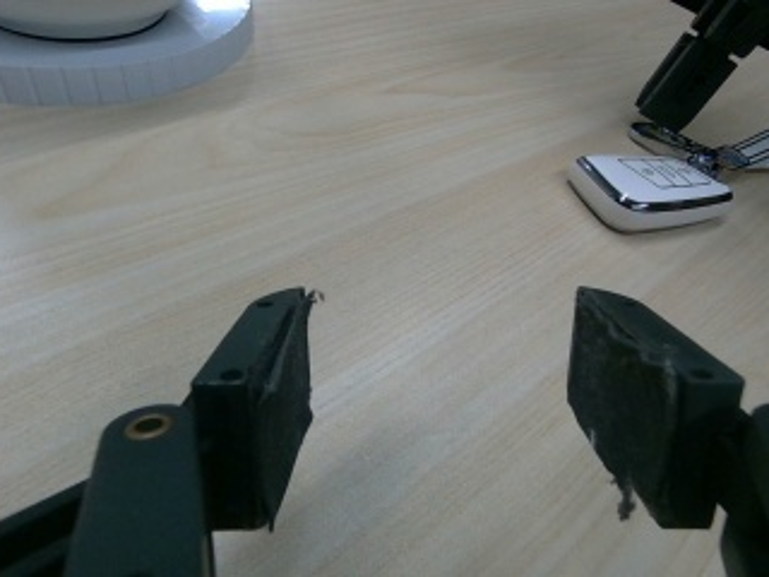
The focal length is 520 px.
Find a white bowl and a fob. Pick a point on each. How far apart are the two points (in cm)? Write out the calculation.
White bowl: pixel (114, 22), depth: about 20.0 cm
Fob: pixel (645, 193), depth: about 21.4 cm
Difference across the image: about 22.1 cm
Depth difference = 21.4 - 20.0 = 1.4 cm
Straight-line distance = sqrt(difference across the image^2 + depth difference^2) = sqrt(22.1^2 + 1.4^2) = 22.1 cm
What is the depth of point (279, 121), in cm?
22.2
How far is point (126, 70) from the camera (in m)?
0.203
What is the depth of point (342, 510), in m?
0.124
